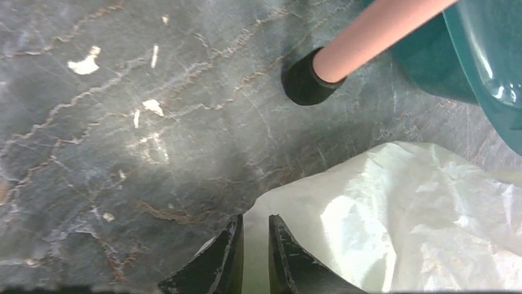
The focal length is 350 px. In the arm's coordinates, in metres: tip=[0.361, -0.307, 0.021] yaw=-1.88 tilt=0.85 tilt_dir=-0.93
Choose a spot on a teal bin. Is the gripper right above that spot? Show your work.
Teal bin: pixel (483, 57)
Where the gripper would land: (251, 220)
Gap right in the image ≈ 0.049 m
Gap up in the image ≈ 0.064 m
Image right, in the arm's axes = (cos(yaw), sin(yaw)) = (cos(-1.88), sin(-1.88)) = (-0.304, -0.953)
Image up, in the arm's axes = (-sin(yaw), cos(yaw)) = (0.953, -0.304)
Move = gap right × image right + gap up × image up = 0.049 × (-0.304, -0.953) + 0.064 × (0.953, -0.304) = (0.046, -0.066) m
New position = tip + move = (0.361, -0.307) + (0.046, -0.066) = (0.407, -0.373) m
Distance to move = √(0.046² + (-0.066)²) = 0.080 m
Lined up (within 0.02 m)? 0.080 ≥ 0.02, so no
